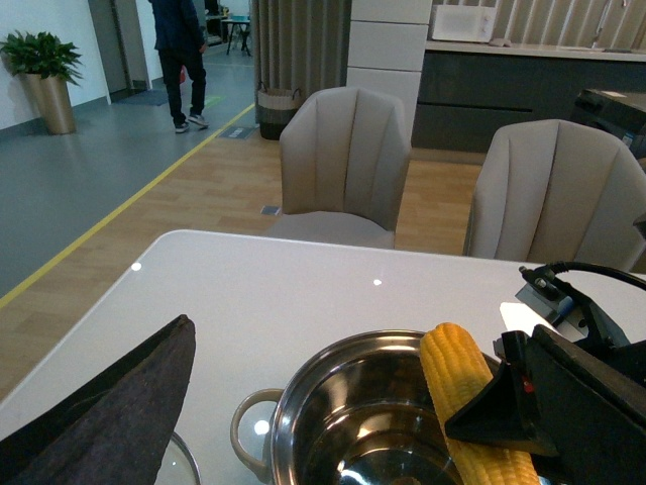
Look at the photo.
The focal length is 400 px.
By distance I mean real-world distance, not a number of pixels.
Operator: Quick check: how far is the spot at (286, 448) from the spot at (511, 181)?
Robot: 92.9 cm.
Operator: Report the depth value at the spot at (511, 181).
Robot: 101.7 cm.
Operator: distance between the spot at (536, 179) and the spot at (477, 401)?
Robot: 93.4 cm.
